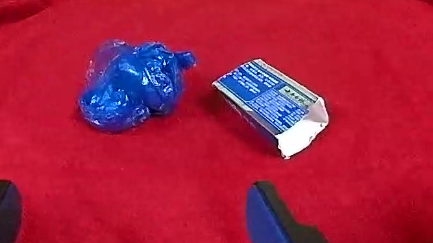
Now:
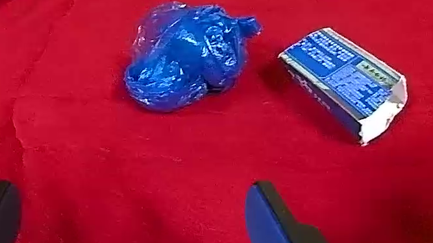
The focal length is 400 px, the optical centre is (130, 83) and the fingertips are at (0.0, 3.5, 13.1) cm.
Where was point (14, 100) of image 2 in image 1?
out of view
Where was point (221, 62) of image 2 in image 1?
[159, 90]
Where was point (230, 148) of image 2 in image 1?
[173, 163]
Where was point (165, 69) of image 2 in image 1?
[112, 95]
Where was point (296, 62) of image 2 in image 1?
[227, 89]
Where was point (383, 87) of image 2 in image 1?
[300, 108]
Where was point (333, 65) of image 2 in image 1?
[258, 90]
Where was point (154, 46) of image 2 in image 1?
[102, 76]
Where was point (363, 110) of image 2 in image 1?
[280, 127]
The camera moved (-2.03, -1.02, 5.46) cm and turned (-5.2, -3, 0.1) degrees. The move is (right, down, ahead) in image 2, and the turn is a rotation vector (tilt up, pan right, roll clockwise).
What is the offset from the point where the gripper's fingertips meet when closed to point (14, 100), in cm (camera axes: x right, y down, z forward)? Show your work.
Match in image 1: out of view, so can't triangulate
Estimated depth: about 32.4 cm
Right of the camera: about -9.7 cm
Down from the camera: about 1.4 cm
Offset = (right, down, depth) - fingertips = (-9.7, 1.4, 32.4) - (0.0, 3.5, 13.1) = (-9.7, -2.1, 19.3) cm
Would closing now pinch that exact spot? no
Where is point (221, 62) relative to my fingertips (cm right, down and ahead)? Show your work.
Match in image 1: (159, 90)
Lens distortion: small
Corrected for the turn = (159, 90) rotated by (5.2, 3, -0.1) degrees = (180, 54)
Shift in x = 180 - 221 = -41 px
Pixels from centre = 180 - 130 = 50 px
Depth = (focal length * move right - pixels from centre * move ahead) / shift = (400 * (-2.03) - 50 * 5.46) / (-41) = (-812 - 273) / (-41) = -1085 / (-41) = 26.5 cm
Right of the camera = (x - centre x) * depth / focal length = (221 - 130) * 26.5 / 400 = 6.0 cm
Down from the camera = (y - centre y) * depth / focal length = (62 - 83) * 26.5 / 400 = -1.4 cm
Offset = (right, down, depth) - fingertips = (6.0, -1.4, 26.5) - (0.0, 3.5, 13.1) = (6.0, -4.9, 13.4) cm
Would closing now pinch that exact spot? no
